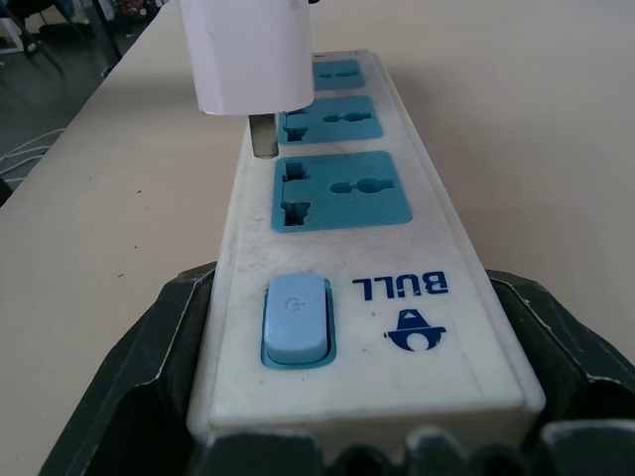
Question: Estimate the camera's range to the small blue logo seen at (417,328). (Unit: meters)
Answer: 0.067

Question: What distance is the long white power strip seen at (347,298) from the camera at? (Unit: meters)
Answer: 0.073

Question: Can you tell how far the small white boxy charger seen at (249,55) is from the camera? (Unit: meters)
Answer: 0.075

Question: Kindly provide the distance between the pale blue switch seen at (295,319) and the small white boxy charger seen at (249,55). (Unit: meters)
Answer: 0.051

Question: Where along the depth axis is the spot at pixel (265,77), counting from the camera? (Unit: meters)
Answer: 0.078

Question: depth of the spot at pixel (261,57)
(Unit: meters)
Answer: 0.075

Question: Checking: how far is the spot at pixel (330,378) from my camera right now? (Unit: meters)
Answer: 0.063

